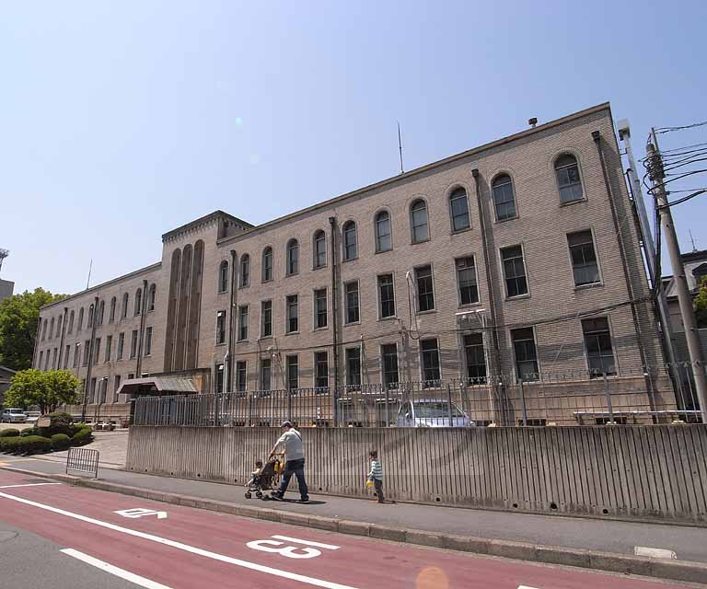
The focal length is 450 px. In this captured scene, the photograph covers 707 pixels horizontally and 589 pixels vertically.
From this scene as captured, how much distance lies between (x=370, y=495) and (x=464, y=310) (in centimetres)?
1186

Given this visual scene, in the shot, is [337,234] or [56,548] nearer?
[56,548]

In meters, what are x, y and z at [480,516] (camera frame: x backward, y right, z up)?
(-8.49, 2.41, -4.20)

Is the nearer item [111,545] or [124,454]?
[111,545]

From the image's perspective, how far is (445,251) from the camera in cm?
2195

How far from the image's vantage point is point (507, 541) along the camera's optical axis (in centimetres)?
666

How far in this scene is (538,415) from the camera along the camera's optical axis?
11422 millimetres

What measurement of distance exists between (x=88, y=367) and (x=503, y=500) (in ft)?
147

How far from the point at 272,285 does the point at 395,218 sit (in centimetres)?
939

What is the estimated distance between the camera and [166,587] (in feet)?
16.5

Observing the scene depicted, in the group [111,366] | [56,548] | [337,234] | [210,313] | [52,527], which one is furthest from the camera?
[111,366]

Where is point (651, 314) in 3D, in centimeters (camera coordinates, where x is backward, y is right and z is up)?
(-1659, 1100, -73)

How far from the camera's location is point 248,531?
8.28 meters

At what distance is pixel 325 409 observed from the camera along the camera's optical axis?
41.3 feet

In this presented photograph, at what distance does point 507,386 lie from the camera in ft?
33.5

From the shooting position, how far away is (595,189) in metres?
18.6

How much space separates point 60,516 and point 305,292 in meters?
18.4

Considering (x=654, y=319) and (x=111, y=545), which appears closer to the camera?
(x=111, y=545)

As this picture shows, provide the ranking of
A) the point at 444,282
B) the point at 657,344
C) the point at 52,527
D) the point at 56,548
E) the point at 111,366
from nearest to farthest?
the point at 56,548
the point at 52,527
the point at 657,344
the point at 444,282
the point at 111,366

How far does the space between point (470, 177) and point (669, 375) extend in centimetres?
1204

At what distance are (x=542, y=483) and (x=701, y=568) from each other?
11.4 ft

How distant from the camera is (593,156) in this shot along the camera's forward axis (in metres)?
18.9

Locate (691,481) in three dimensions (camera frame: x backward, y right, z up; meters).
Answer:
(-7.68, 5.79, -3.20)
